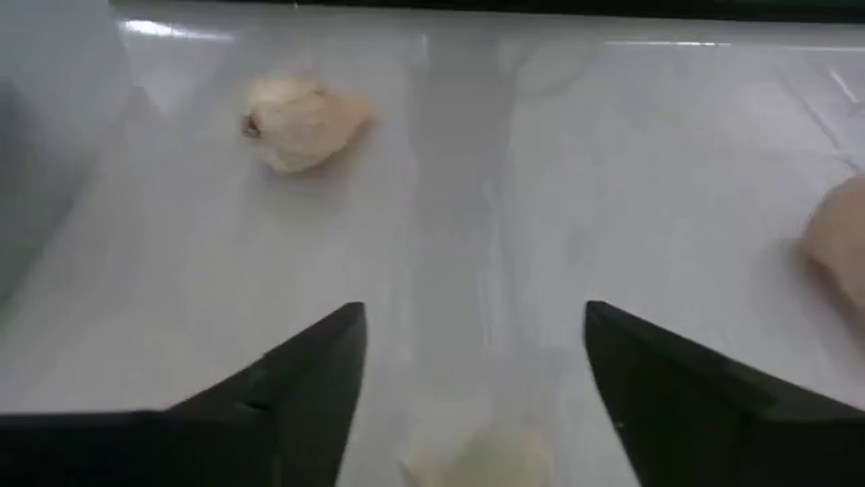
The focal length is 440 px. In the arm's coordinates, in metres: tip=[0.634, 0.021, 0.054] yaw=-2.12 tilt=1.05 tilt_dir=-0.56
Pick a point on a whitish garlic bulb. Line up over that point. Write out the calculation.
Whitish garlic bulb: pixel (481, 453)
Where the gripper would land: (464, 388)
Error right in the picture ≈ 0.004 m
Error up in the picture ≈ -0.021 m
Picture right, in the arm's axes = (cos(yaw), sin(yaw)) = (cos(-2.12), sin(-2.12)) = (-0.522, -0.853)
Picture up, in the arm's axes = (-sin(yaw), cos(yaw)) = (0.853, -0.522)
Move = error right * picture right + error up * picture up = 0.004 * (-0.522, -0.853) + (-0.021) * (0.853, -0.522) = (-0.020, 0.008) m
Goal = tip + move = (0.634, 0.021) + (-0.020, 0.008) = (0.614, 0.029) m
Length of the move = sqrt((-0.020)^2 + 0.008^2) = 0.022 m
Lined up before the move (within 0.02 m)? 0.022 >= 0.02, so no
